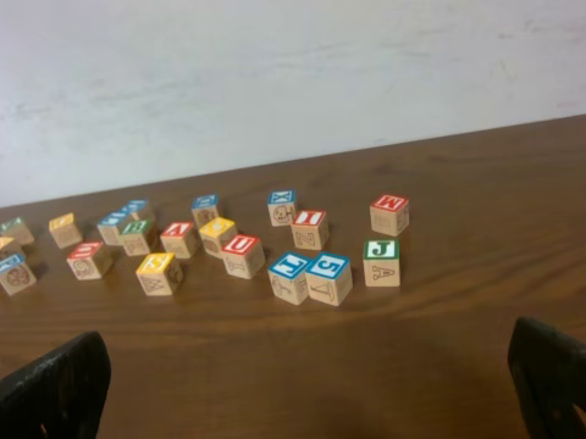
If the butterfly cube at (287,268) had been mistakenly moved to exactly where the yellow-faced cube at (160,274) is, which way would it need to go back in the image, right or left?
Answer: right
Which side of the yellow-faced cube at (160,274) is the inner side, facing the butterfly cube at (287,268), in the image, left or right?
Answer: right
